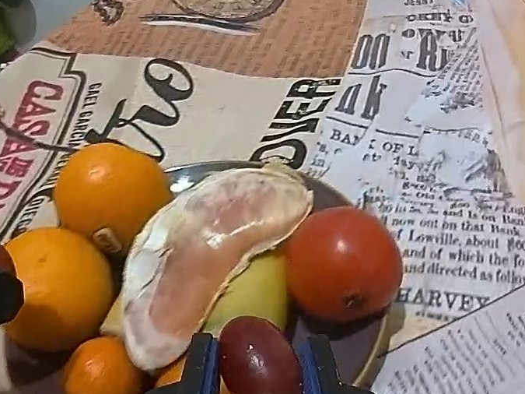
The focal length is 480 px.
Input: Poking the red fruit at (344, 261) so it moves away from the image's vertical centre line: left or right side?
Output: Left.
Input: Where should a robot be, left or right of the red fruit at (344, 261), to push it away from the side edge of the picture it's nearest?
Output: Right.
